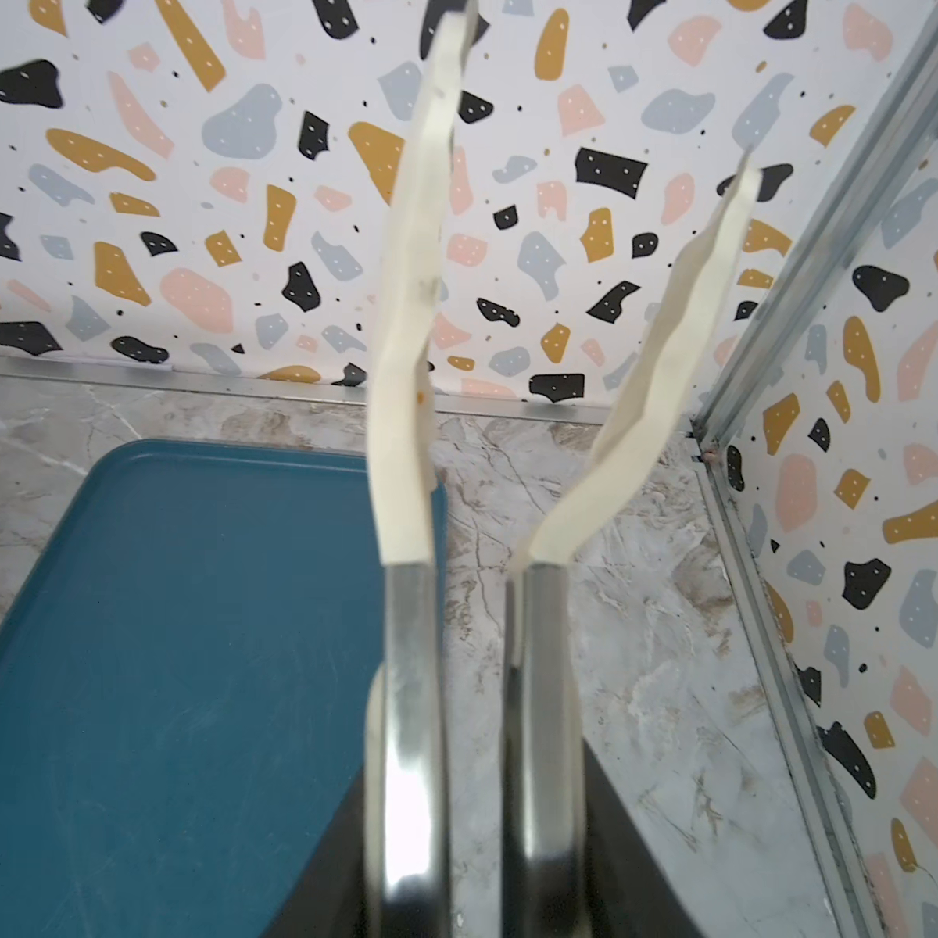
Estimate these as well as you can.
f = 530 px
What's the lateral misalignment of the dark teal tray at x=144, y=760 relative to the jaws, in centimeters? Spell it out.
left by nineteen centimetres

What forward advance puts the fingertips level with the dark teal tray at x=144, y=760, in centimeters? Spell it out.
thirteen centimetres

